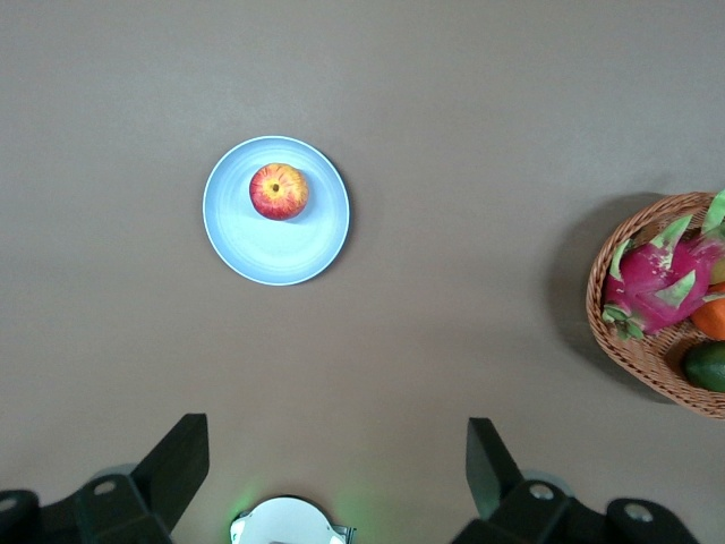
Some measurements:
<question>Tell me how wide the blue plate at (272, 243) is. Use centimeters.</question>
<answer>That'd be about 19.9 centimeters.</answer>
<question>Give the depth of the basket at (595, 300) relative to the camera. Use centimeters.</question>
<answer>Close to 55.0 centimeters.</answer>
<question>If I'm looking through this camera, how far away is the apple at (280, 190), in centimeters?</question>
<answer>The camera is 53.9 centimeters from the apple at (280, 190).</answer>
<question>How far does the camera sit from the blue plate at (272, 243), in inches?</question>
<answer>Close to 23.8 inches.</answer>
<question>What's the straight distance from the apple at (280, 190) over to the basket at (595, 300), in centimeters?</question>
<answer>Looks like 41.7 centimeters.</answer>
